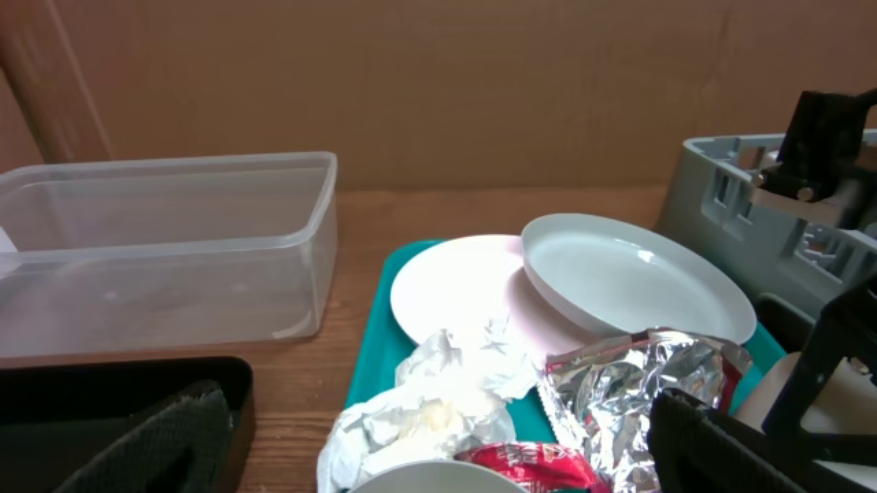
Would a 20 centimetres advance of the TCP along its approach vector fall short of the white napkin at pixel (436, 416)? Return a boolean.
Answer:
false
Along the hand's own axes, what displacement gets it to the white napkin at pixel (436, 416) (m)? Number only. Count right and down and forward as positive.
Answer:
(-0.002, +0.113, +0.102)
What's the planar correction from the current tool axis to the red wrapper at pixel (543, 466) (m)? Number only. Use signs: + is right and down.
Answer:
(+0.056, +0.138)
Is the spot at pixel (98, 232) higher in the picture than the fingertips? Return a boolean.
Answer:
true
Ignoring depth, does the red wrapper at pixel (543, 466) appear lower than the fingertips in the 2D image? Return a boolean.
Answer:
true
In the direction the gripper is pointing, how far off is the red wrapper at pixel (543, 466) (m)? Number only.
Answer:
0.091
